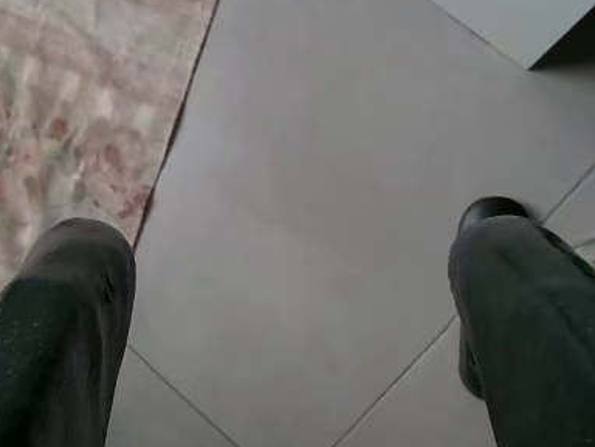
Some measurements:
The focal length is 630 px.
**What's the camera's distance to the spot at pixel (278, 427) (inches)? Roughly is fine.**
approx. 27 in

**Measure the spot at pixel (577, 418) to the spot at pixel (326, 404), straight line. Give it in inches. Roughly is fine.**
approx. 25 in

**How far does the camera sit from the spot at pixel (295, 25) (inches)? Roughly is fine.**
approx. 26 in

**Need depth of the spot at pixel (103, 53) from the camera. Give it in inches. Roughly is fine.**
approx. 27 in

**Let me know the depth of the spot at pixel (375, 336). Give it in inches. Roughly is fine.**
approx. 26 in

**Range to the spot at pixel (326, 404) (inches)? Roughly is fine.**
approx. 27 in

